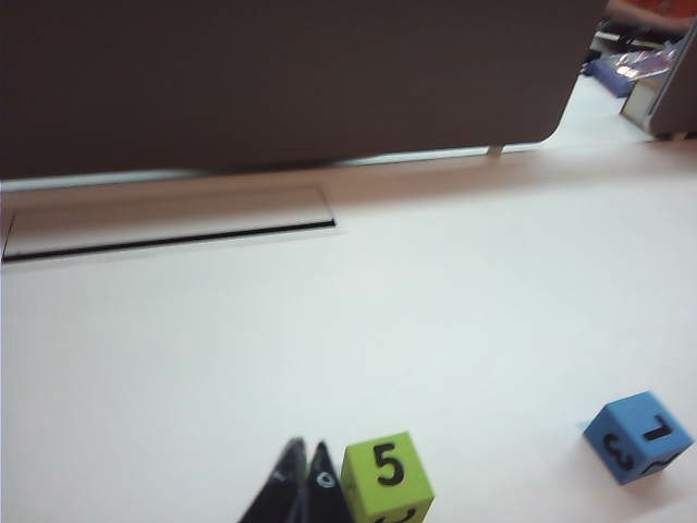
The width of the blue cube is 7 centimetres.
